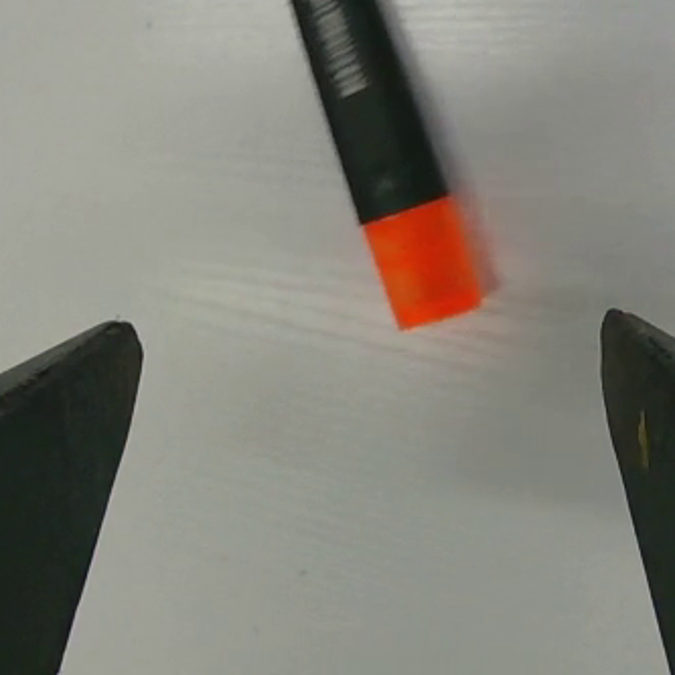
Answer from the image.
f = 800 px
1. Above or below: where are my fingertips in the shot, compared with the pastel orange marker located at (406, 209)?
below
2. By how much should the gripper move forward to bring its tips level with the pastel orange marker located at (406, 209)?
about 6.3 cm
